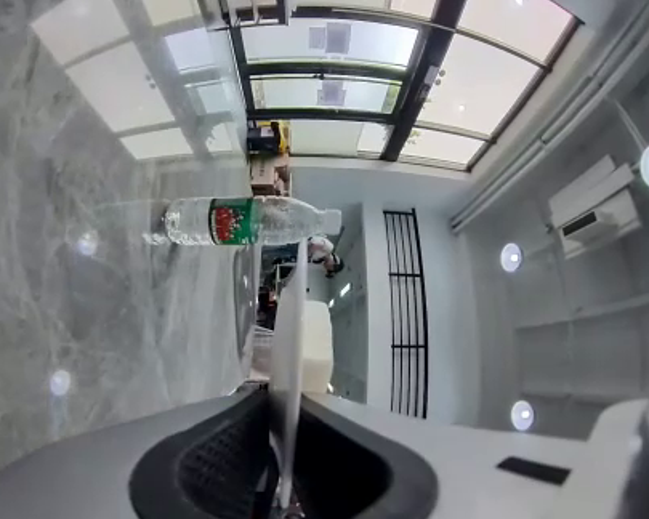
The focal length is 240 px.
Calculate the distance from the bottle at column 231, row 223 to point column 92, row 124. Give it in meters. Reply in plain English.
Around 0.19m.
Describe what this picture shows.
A sideways wide-angle view of a bright indoor space shows a clear plastic bottle with a green and red label on a grey marbled surface, with large dark-framed windows, a black barred grille and part of a black gripper in view.
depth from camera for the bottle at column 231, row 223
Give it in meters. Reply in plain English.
Approximately 0.28m.
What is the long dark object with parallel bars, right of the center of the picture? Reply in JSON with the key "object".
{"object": "black metal grille"}
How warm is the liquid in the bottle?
Can't tell from a photo.
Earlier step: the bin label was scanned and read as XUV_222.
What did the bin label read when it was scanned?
The bin label read XUV_222.
